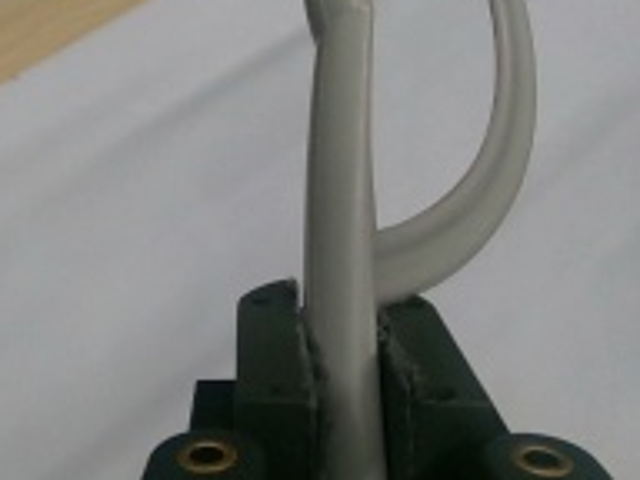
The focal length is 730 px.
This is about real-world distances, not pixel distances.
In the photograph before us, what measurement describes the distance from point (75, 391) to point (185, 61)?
7.72 inches

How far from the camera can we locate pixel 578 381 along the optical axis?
0.294m

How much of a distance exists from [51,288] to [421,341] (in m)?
0.244

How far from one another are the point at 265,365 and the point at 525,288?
252mm

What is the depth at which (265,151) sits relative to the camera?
0.358 meters

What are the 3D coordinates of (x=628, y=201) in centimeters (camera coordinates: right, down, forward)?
(14.4, -1.7, 35.3)

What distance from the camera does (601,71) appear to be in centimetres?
40.7

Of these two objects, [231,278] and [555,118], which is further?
[555,118]

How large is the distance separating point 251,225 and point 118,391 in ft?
0.321

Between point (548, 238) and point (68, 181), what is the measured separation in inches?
8.81

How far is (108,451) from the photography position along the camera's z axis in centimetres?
26.2

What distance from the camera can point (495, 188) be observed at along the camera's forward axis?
0.452 feet

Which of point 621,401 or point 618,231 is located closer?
point 621,401

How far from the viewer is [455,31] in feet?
1.379

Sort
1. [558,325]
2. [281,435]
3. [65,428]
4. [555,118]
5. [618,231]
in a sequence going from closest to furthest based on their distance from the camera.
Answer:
[281,435]
[65,428]
[558,325]
[618,231]
[555,118]

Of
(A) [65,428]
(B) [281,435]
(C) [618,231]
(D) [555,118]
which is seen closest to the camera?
(B) [281,435]

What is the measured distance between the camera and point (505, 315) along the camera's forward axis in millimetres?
311

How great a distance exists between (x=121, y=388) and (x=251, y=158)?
132 millimetres

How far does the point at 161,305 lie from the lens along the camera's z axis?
11.88 inches

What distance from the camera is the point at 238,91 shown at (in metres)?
0.382

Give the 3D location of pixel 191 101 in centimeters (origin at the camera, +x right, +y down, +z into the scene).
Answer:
(-6.7, -7.1, 37.5)

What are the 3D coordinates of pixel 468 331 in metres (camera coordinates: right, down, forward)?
(0.061, 0.039, 0.305)
